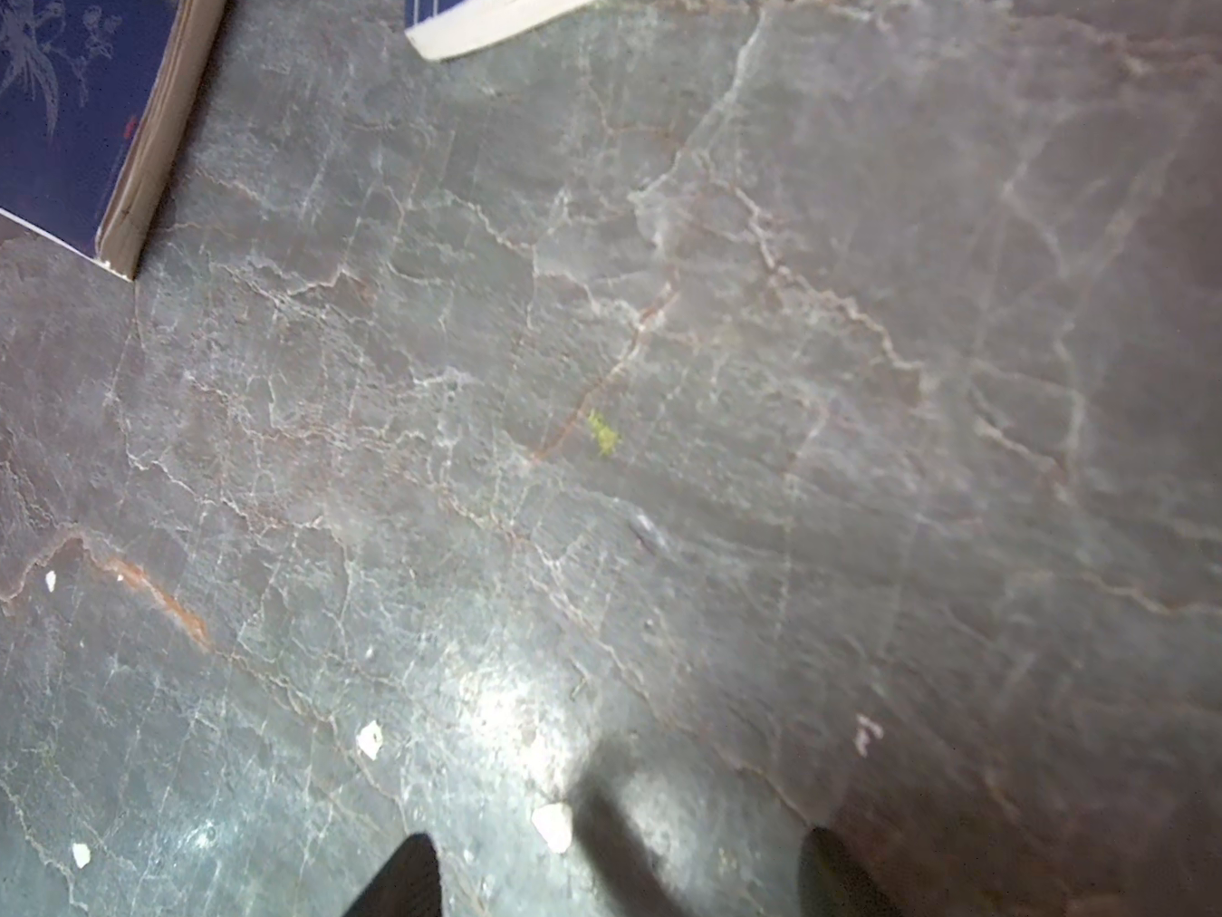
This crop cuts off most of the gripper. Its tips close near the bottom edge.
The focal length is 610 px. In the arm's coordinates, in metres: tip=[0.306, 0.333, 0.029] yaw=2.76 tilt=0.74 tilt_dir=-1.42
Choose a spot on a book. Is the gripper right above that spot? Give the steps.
Book: at (31, 95)
Spot straight below the gripper: (655, 846)
Gap right in the picture ≈ -0.193 m
Gap up in the picture ≈ 0.189 m
Picture right, in the arm's axes = (cos(yaw), sin(yaw)) = (cos(2.76), sin(2.76)) = (-0.928, 0.372)
Picture up, in the arm's axes = (-sin(yaw), cos(yaw)) = (-0.372, -0.928)
Move = gap right × picture right + gap up × picture up = -0.193 × (-0.928, 0.372) + 0.189 × (-0.372, -0.928) = (0.109, -0.247) m
New position = tip + move = (0.306, 0.333) + (0.109, -0.247) = (0.415, 0.086) m
Distance to move = √(0.109² + (-0.247)²) = 0.270 m
Lined up (within 0.02 m)? 0.270 ≥ 0.02, so no
